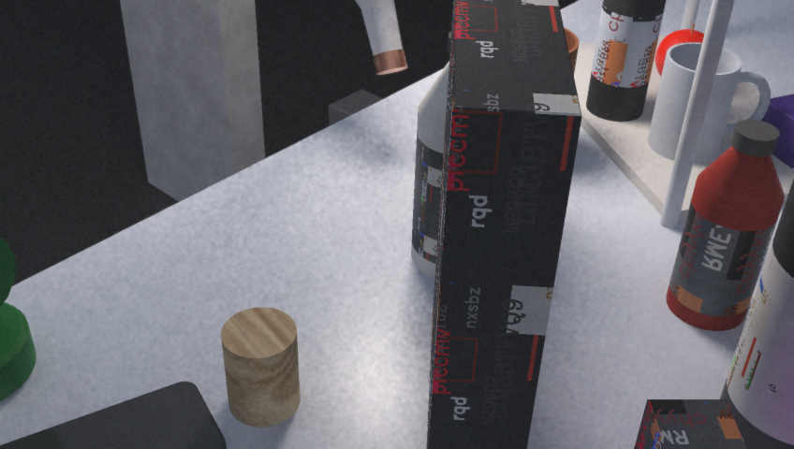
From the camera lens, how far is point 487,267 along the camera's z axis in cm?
45.5

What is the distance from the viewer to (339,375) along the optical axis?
671 mm

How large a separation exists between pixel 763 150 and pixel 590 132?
0.323 meters

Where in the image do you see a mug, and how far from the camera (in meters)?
[718, 105], 0.863 meters

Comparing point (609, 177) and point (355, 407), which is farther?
point (609, 177)

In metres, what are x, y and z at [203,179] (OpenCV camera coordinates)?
(-0.424, -0.100, 2.025)

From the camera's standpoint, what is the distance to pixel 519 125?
0.408 meters

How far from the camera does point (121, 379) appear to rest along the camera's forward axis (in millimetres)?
662

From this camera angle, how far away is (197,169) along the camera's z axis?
2.027m

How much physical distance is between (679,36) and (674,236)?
0.284m

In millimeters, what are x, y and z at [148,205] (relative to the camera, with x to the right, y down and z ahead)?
(-575, -44, 2138)

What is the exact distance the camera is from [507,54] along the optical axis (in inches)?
17.69

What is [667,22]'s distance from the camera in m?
1.203

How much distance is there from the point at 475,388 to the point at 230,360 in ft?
0.586

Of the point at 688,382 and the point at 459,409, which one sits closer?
the point at 459,409

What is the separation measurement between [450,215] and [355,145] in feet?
1.653

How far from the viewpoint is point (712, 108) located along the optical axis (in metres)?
0.863

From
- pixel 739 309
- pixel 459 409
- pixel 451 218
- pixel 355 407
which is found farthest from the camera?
pixel 739 309
